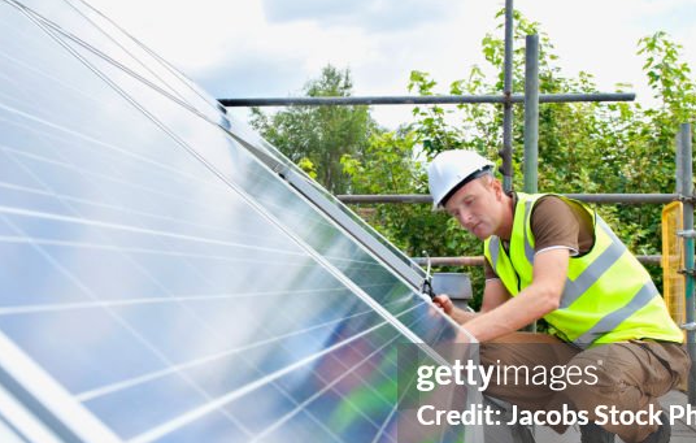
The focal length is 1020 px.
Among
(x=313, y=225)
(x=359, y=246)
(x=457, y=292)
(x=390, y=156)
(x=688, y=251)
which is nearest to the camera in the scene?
(x=313, y=225)

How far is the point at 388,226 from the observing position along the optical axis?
37.1ft

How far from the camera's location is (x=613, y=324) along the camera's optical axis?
472 cm

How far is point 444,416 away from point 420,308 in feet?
4.23

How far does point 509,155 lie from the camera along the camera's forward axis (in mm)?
6499

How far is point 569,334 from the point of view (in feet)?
16.0

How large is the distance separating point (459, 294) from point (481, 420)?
277cm

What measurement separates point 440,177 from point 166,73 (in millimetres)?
1242

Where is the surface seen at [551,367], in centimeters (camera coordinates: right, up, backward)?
(97, -70, -492)

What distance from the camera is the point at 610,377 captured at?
4.47 metres

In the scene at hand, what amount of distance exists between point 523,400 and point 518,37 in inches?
422

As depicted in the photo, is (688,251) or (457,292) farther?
(688,251)

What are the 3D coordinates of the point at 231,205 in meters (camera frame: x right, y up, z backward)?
(-0.25, 0.03, -2.18)

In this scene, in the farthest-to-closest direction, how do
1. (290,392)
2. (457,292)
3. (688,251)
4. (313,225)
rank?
(688,251) > (457,292) > (313,225) > (290,392)

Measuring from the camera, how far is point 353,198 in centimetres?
672

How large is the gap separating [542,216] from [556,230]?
85 millimetres

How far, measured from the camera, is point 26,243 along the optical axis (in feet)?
3.14

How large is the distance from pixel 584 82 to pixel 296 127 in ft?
81.1

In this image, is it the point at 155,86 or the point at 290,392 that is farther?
the point at 155,86

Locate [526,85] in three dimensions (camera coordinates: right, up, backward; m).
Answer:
(1.12, 0.86, -6.54)

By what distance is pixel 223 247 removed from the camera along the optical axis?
1.72 m

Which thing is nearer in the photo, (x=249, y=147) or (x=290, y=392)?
(x=290, y=392)

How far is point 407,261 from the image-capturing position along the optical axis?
185 inches
